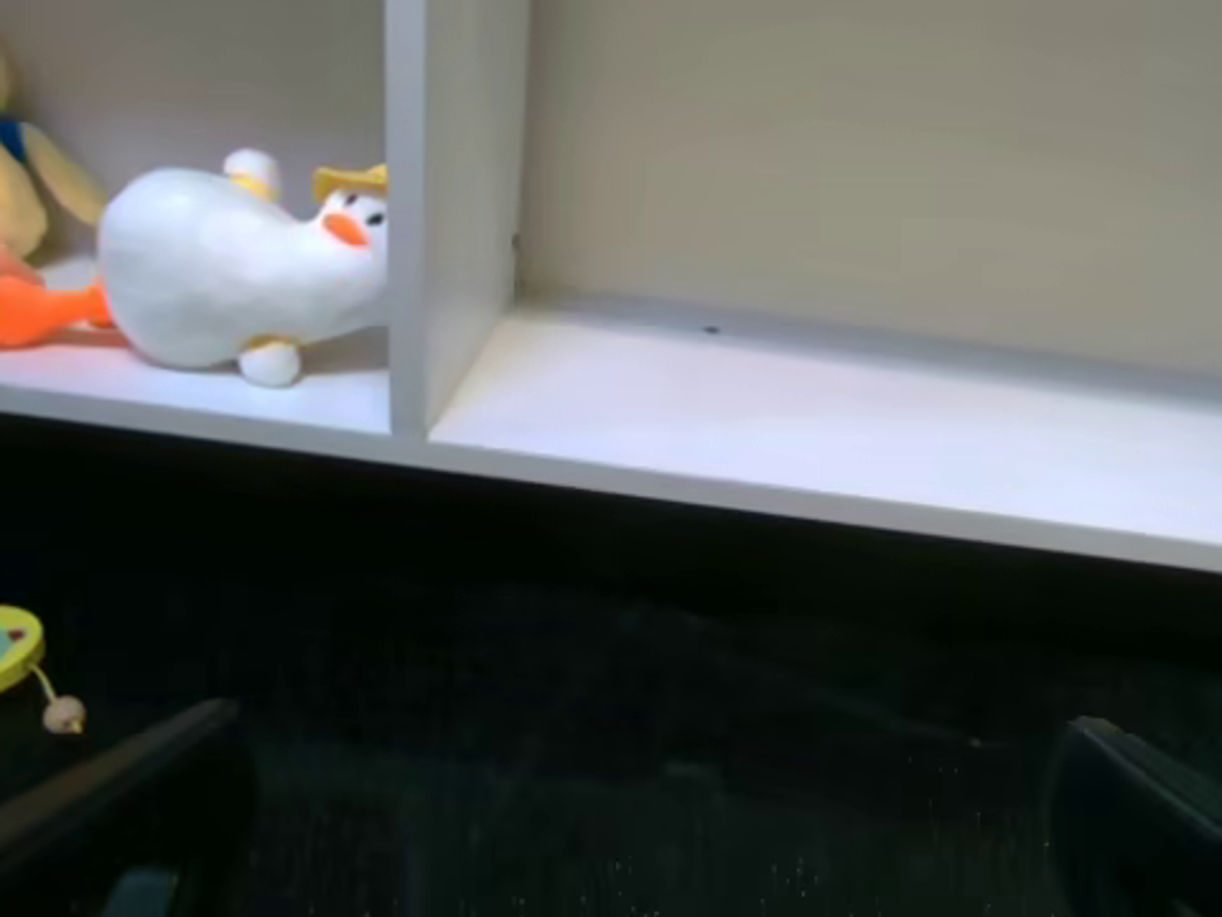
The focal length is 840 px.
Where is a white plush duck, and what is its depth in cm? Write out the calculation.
Pixel: (235, 281)
Endpoints: (166, 363), (190, 170)
Size in pixels = sqrt((190 - 166)**2 + (363 - 170)**2) = 194 px
Real size ~ 7.3 cm
Depth = focal length * real size / size in pixels = 840 * 7.3 / 194 = 31.6 cm
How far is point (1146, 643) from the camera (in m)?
0.400
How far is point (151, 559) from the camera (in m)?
0.365
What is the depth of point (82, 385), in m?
0.307
